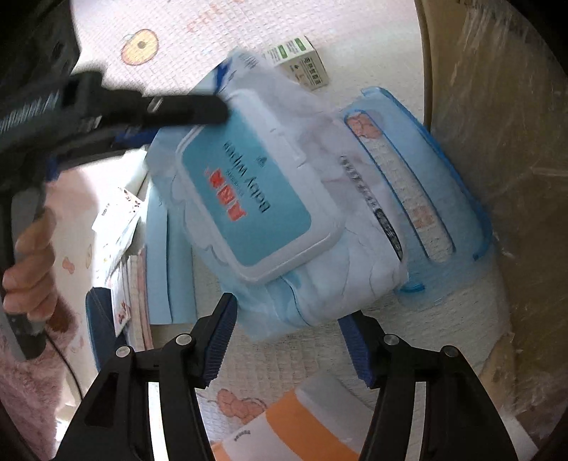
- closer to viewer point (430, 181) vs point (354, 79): point (430, 181)
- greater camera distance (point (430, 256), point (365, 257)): point (430, 256)
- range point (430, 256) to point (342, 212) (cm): 7.2
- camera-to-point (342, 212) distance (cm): 8.2
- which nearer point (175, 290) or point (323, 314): point (323, 314)
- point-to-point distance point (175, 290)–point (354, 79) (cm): 24.9
